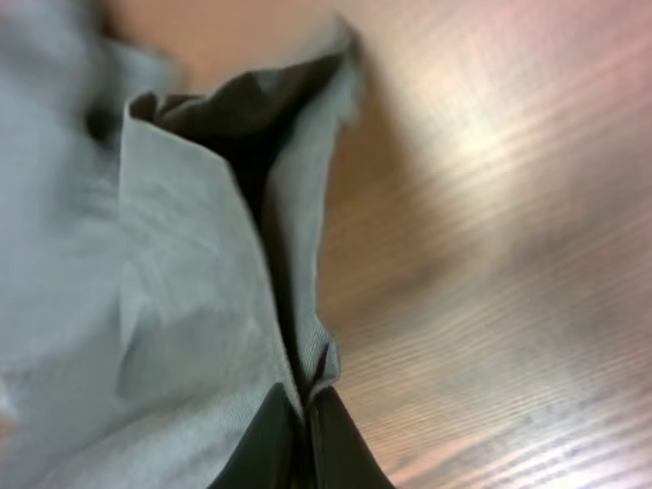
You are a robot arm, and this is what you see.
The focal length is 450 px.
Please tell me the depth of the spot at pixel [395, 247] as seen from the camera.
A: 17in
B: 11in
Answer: B: 11in
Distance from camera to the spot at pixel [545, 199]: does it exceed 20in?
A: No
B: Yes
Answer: A: No
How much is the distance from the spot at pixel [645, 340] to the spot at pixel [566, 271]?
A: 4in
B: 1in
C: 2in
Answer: C: 2in
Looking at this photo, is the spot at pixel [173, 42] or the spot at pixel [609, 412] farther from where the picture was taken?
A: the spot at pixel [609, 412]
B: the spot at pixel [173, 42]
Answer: B: the spot at pixel [173, 42]
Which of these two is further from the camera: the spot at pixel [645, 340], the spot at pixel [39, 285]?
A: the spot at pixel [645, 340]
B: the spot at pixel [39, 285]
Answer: B: the spot at pixel [39, 285]
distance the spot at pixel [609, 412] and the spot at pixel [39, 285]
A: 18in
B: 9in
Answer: A: 18in
